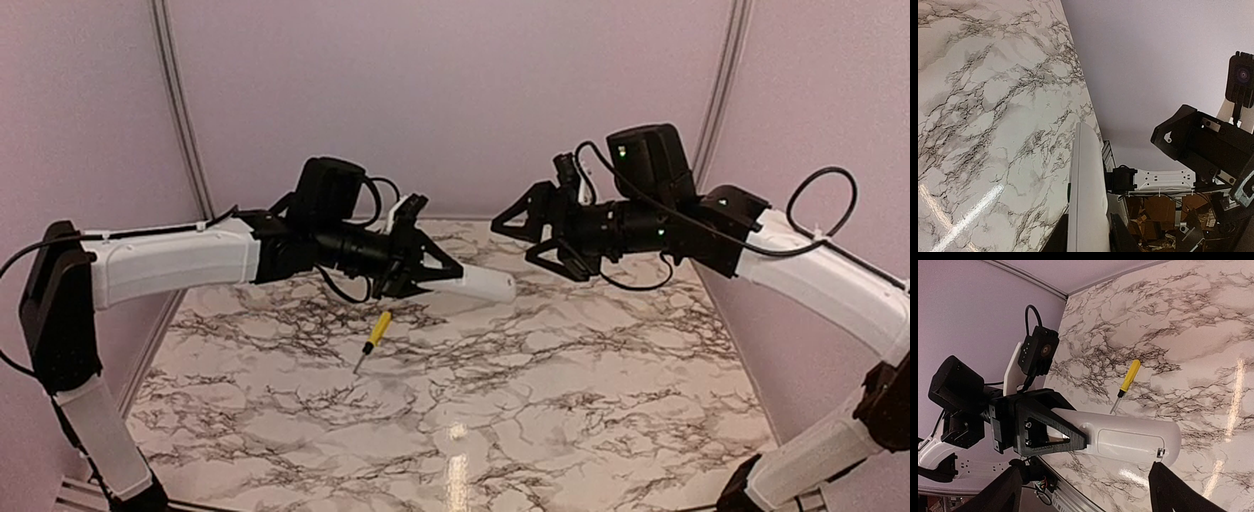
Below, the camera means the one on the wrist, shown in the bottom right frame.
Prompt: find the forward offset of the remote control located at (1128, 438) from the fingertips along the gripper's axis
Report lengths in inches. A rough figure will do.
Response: 2 inches

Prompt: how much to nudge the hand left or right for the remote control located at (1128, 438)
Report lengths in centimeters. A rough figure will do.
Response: right by 4 centimeters

